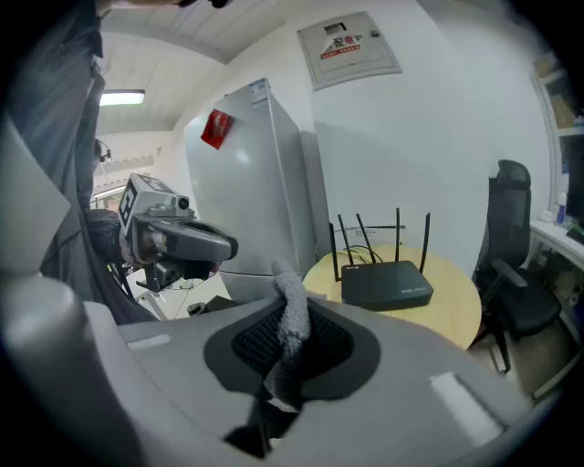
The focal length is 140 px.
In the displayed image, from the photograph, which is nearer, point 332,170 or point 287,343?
point 287,343

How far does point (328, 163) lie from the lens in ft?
2.211

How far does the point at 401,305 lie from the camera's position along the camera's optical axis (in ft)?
0.887

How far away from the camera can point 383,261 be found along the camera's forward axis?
50.8 cm

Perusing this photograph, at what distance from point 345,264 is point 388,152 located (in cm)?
54.9

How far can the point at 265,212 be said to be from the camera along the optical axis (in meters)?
0.548

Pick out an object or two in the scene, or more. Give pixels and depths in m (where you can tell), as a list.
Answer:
- white cabinet (251, 181): 0.519 m
- router (387, 285): 0.325 m
- black office chair (515, 274)
- grey fuzzy cloth (294, 319): 0.084 m

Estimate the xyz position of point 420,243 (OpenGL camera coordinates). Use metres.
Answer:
(0.649, -0.064, -0.557)

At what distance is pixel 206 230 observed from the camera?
0.511 ft

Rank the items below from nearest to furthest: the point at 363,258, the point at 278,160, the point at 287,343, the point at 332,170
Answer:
the point at 287,343, the point at 278,160, the point at 363,258, the point at 332,170

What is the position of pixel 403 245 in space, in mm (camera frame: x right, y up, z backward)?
(543, -70, -571)

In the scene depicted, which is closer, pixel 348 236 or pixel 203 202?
pixel 203 202

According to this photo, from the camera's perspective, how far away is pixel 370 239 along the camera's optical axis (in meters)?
0.679

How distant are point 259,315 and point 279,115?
689mm

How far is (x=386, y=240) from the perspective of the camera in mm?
630

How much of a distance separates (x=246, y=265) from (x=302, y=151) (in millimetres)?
797

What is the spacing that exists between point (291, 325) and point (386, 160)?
73.7 centimetres

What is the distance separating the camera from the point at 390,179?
550mm
